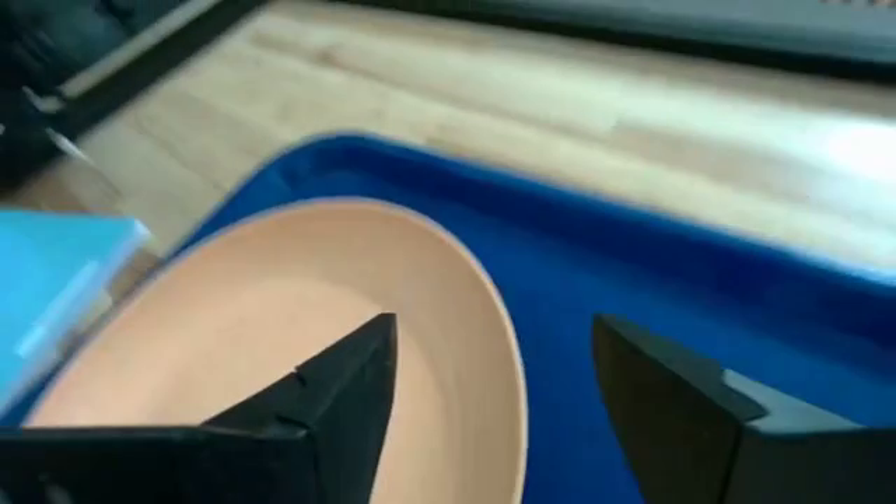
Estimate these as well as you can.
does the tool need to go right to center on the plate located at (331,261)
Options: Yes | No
No
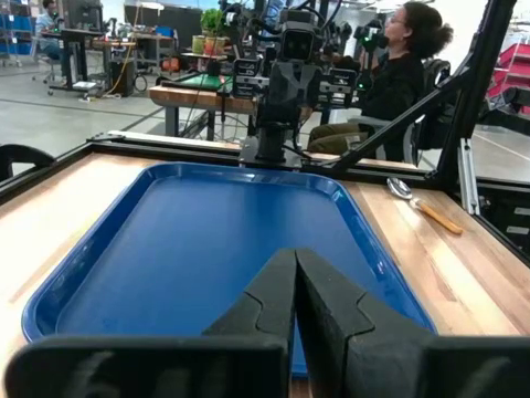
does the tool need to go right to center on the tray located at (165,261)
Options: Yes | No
No
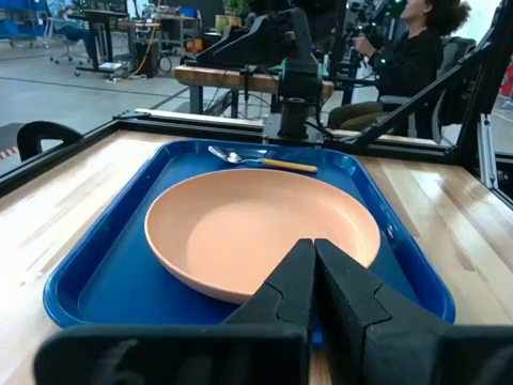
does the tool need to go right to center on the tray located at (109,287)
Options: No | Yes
No
